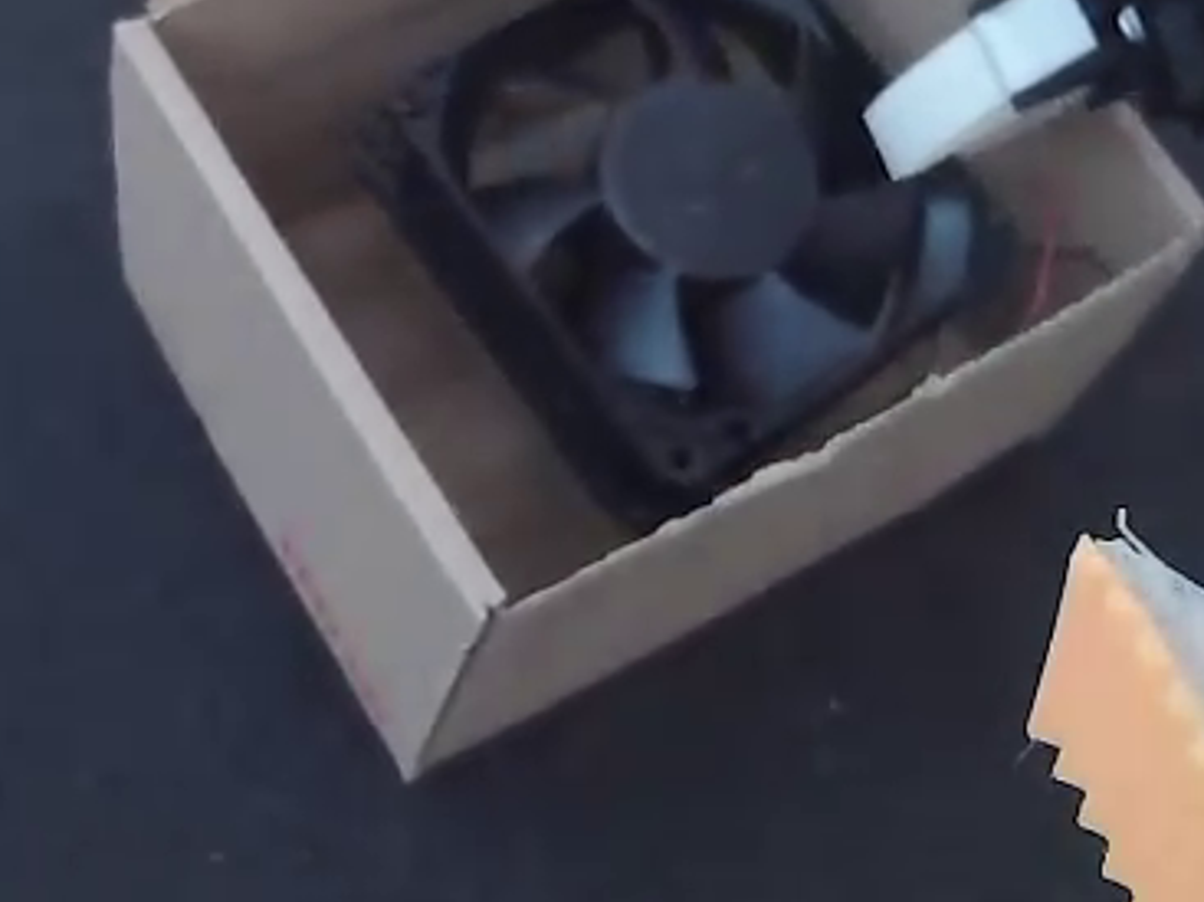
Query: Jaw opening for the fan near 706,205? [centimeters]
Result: 9.6 centimeters
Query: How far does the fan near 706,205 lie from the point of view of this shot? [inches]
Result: 12.8 inches
